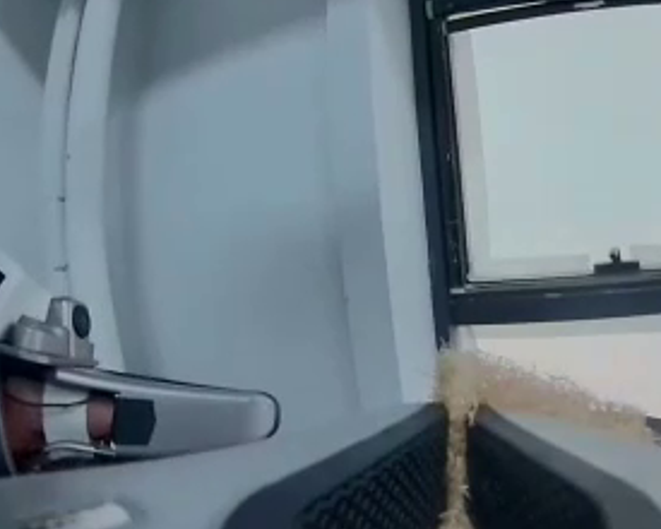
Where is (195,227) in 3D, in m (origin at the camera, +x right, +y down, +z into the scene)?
(-0.318, -0.082, 0.886)

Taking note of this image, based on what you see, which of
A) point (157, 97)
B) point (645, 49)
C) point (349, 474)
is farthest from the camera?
point (157, 97)

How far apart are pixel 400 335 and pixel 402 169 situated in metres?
0.333

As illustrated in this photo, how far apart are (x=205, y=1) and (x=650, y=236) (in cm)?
127.7

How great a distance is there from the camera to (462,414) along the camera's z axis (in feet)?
0.337

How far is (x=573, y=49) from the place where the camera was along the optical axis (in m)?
0.658

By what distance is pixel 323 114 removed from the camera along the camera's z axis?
0.672 metres

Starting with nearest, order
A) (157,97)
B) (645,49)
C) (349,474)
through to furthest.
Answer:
(349,474)
(645,49)
(157,97)

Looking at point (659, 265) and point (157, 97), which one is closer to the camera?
point (659, 265)

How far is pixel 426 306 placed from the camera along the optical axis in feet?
2.694

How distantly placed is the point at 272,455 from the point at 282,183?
0.692 meters

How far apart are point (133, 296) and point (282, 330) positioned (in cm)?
53.4

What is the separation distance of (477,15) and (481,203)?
49.2 centimetres

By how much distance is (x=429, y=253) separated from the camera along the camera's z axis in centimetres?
84.4

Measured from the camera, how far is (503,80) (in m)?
0.774

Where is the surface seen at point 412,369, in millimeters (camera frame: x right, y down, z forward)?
(153, 211, 707)

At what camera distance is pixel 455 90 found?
2.750 feet

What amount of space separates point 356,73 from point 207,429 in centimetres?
61.8

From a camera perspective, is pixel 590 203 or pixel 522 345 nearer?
pixel 590 203

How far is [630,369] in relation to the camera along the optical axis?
2.293 feet

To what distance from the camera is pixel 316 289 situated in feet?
2.404

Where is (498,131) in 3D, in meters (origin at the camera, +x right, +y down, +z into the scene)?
(0.413, -0.342, 0.808)
